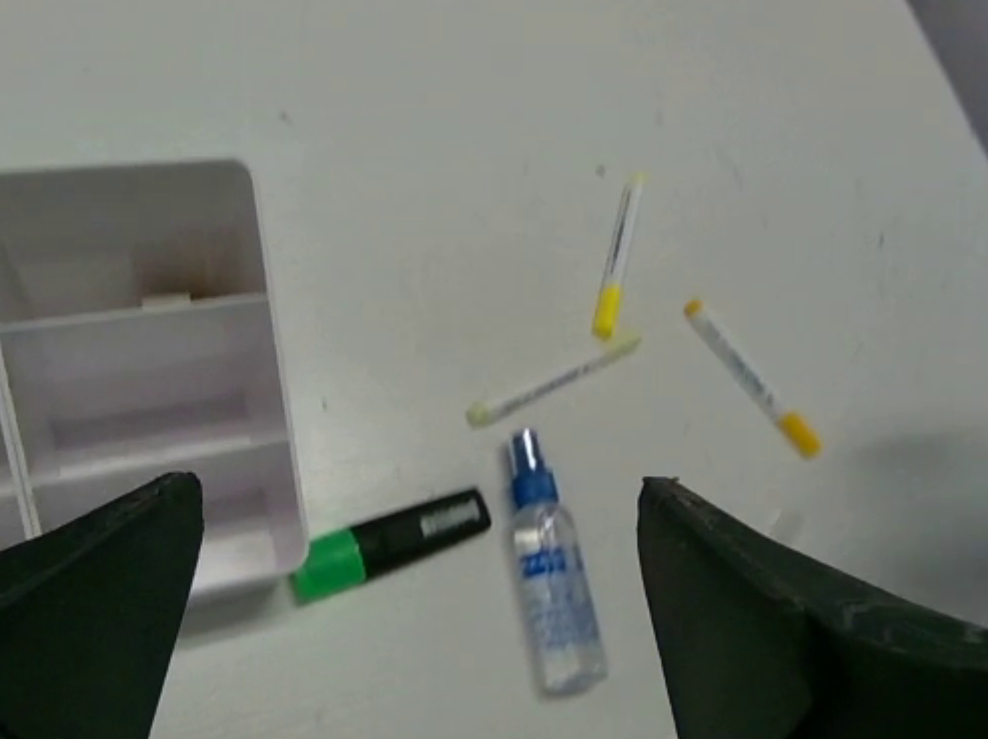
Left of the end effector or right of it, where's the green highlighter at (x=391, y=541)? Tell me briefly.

Left!

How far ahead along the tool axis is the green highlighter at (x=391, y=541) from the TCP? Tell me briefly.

Estimated 10.9 cm.

